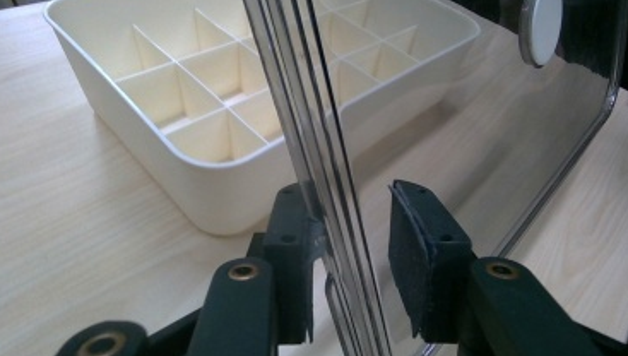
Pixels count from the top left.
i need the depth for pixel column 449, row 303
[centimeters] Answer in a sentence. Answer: Pixel column 449, row 303 appears at a camera distance of 7.7 centimeters.
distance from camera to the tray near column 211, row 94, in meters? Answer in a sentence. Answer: The range from the camera to the tray near column 211, row 94 is 0.258 meters.
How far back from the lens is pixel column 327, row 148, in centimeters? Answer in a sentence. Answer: From the lens, pixel column 327, row 148 is about 7.9 centimeters away.
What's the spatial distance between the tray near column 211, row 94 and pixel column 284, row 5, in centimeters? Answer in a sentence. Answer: As the crow flies, the tray near column 211, row 94 to pixel column 284, row 5 is 20.1 centimeters.
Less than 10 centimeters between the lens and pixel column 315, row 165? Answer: Yes
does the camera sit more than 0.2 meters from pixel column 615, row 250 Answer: Yes
